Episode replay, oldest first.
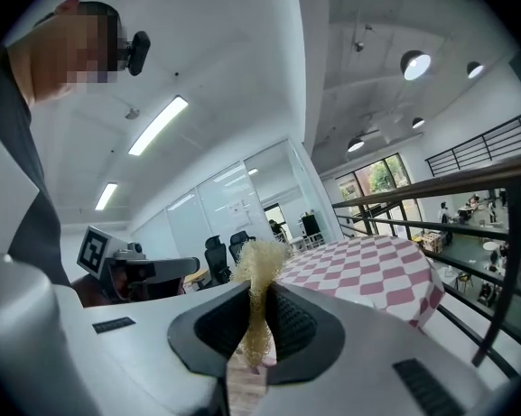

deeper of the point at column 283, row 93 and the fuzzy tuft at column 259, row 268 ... the point at column 283, row 93
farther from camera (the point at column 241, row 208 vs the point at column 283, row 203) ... the point at column 283, row 203
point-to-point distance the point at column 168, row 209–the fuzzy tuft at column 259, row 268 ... 3.43 meters
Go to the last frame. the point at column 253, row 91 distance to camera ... 2.13 meters
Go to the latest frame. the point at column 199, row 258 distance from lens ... 2.54 meters
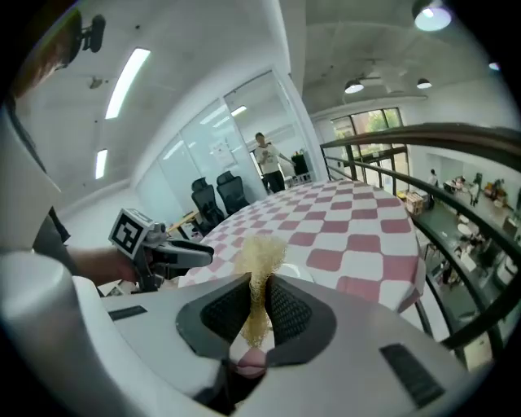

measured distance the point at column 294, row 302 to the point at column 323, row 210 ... 0.47 meters
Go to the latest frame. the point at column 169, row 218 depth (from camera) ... 3.02 meters
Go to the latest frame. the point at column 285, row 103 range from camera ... 1.58 meters
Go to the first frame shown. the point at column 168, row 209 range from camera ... 2.79 meters
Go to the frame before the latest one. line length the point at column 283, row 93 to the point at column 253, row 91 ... 0.62 meters
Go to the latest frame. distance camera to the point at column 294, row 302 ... 0.06 meters
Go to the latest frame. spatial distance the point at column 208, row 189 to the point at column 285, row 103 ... 1.91 meters
